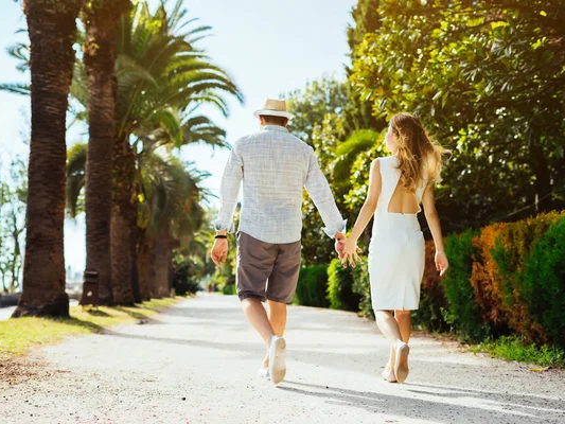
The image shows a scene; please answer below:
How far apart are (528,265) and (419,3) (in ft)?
14.2

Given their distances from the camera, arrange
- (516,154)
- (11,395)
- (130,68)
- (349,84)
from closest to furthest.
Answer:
(11,395) < (516,154) < (130,68) < (349,84)

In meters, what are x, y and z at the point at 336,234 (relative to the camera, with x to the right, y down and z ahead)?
(0.45, 0.19, 5.74)

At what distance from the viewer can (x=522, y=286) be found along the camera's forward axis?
7515 millimetres

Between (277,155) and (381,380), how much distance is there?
7.21ft

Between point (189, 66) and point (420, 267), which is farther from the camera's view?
point (189, 66)

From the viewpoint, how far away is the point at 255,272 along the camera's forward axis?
547 cm

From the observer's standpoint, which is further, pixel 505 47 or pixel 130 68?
pixel 130 68

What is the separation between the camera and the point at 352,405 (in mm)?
4823

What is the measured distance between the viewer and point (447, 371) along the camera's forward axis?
6.83m

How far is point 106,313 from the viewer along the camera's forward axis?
53.0ft

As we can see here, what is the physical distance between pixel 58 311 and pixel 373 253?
8.64m

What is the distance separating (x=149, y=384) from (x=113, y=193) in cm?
1716

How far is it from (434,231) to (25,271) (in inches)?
353

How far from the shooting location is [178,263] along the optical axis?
58.1 metres

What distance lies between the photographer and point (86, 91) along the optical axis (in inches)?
875

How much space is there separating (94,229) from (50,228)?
5281mm

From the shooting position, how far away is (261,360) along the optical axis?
760 cm

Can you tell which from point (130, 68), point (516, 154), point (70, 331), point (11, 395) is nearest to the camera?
point (11, 395)

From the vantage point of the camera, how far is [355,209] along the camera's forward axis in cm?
2294

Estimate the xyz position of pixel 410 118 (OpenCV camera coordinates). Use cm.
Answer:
(106, -78, 576)

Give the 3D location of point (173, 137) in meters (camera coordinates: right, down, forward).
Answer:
(-3.86, -2.64, 24.44)

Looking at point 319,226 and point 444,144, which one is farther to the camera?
point 319,226
